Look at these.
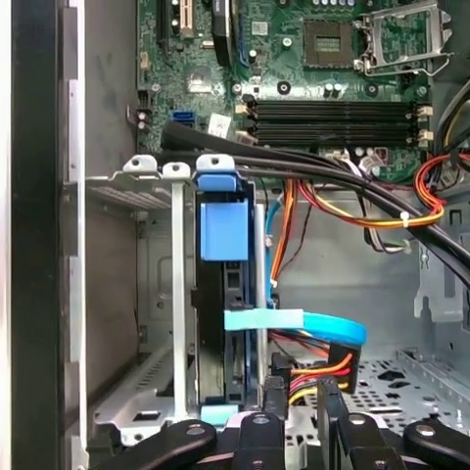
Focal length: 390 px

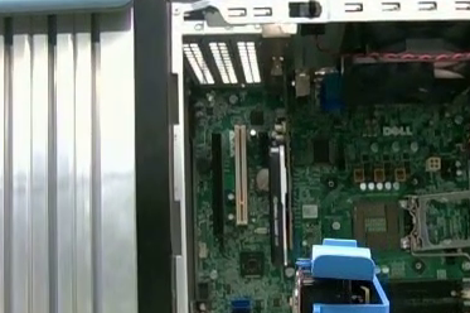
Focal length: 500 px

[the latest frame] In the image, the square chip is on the right.
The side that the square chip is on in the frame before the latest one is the right.
